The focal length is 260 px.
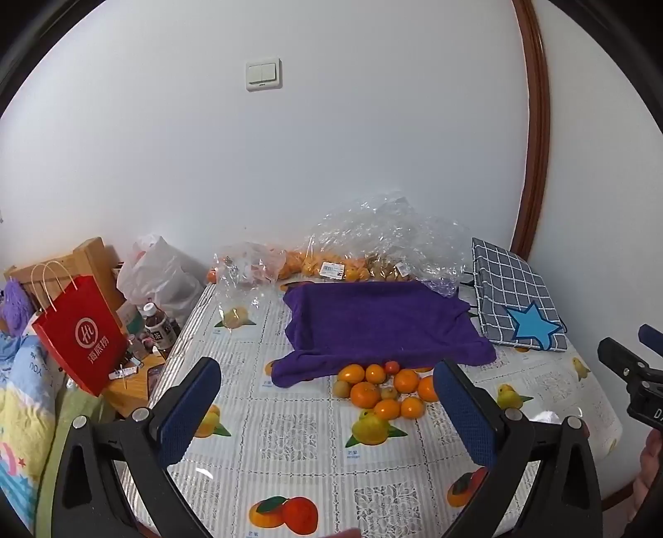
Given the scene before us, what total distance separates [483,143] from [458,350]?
591 mm

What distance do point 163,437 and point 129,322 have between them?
0.806 m

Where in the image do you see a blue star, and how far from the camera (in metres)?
(534, 325), 0.430 metres

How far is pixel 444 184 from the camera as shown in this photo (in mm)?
623

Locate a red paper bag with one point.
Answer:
[79,335]

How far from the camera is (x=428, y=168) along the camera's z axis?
0.600 m

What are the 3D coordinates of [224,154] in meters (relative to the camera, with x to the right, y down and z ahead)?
(-0.269, -0.347, 0.564)

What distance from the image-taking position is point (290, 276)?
648 mm

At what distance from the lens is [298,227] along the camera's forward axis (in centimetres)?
68.7

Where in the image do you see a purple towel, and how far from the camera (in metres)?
(381, 321), 0.498 metres

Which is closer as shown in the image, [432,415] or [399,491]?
[399,491]

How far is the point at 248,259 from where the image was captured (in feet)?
1.843

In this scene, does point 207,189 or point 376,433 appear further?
point 207,189

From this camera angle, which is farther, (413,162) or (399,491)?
(413,162)

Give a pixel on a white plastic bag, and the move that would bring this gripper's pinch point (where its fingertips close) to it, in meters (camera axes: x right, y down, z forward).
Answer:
(158, 273), offset (-0.439, -0.069, 0.426)

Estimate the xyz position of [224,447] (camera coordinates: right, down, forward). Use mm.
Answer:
(-142, 222, 281)

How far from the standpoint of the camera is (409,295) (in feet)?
1.822

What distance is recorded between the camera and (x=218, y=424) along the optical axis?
0.310 metres

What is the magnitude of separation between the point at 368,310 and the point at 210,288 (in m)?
0.390

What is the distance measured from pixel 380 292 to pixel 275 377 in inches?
11.77

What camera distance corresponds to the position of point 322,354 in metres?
0.387
